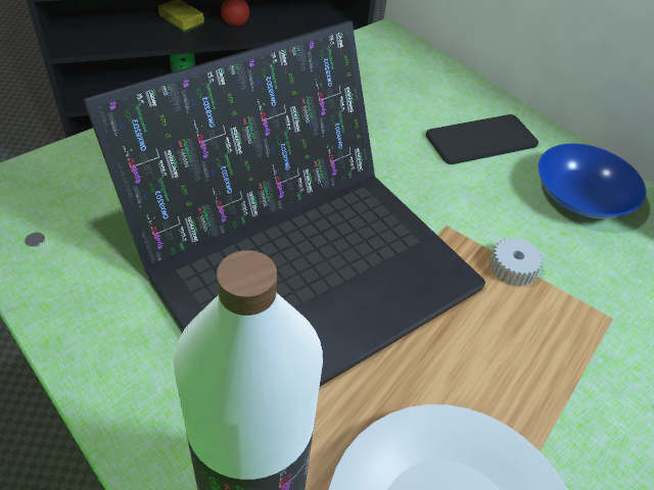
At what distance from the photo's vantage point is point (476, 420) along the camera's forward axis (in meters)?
0.591

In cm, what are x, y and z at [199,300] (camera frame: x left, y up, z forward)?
(13.5, -5.9, 66.6)

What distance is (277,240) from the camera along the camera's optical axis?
2.401ft

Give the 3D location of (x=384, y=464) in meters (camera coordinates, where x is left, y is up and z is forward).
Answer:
(-0.052, -0.199, 0.566)

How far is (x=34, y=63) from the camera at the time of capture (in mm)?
2227

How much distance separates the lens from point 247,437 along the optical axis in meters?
0.357

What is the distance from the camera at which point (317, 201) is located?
0.781m

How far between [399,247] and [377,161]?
16.9 centimetres

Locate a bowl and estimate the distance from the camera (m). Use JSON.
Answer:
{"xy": [591, 181], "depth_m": 0.862}

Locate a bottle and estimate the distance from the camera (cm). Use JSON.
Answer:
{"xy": [248, 382], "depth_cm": 33.5}

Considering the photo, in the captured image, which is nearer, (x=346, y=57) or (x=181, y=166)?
(x=181, y=166)

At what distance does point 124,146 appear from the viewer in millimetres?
629

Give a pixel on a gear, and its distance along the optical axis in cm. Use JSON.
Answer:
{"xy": [515, 261], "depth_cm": 72.5}

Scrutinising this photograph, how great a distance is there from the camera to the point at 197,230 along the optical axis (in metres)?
0.703

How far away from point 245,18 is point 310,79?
953mm

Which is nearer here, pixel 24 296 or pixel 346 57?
pixel 24 296

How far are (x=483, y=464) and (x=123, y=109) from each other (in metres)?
0.482

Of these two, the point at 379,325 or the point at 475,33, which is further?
the point at 475,33

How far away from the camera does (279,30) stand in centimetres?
161.0

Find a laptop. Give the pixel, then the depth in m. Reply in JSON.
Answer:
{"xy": [276, 193], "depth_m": 0.746}

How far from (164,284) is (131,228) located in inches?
2.74
